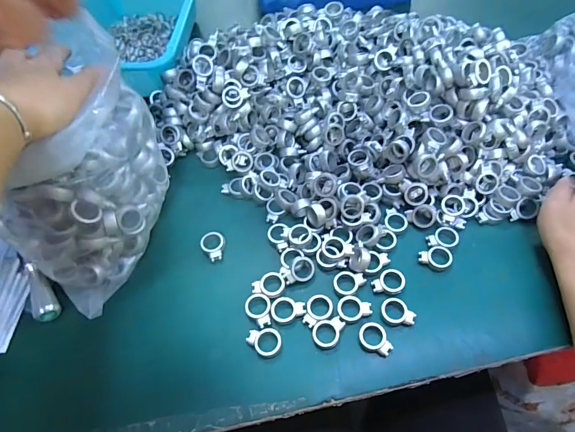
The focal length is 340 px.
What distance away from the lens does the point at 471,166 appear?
0.387 m

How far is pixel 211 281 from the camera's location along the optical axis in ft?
1.228

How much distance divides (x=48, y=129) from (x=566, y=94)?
0.559m

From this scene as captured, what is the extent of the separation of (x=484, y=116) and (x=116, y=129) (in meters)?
0.380

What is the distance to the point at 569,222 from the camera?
12.18 inches

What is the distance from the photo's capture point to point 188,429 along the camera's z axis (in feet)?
0.979

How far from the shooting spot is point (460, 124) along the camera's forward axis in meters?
0.385

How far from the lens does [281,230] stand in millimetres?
387

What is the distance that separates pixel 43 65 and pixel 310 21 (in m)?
0.314

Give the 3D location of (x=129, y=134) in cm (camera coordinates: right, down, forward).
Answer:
(-14.9, -7.5, 34.9)

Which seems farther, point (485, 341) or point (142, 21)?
point (142, 21)

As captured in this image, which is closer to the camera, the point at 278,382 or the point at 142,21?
the point at 278,382

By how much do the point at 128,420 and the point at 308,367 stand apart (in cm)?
16.8

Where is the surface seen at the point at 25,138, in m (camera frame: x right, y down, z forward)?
(-0.188, -0.054, 0.269)

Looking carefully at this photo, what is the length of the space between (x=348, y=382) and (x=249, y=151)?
0.285 meters

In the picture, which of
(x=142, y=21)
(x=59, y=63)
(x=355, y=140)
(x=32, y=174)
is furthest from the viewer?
(x=142, y=21)

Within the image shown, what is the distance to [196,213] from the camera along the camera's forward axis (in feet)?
1.388

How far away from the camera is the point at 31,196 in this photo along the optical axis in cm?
31.4

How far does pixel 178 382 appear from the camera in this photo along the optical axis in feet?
1.051

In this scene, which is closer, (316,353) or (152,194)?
(316,353)

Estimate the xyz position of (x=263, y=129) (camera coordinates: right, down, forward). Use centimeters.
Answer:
(-2.9, -10.6, 44.5)

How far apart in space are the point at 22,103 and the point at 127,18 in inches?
17.51

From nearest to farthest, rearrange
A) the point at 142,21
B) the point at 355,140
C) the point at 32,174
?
the point at 32,174
the point at 355,140
the point at 142,21
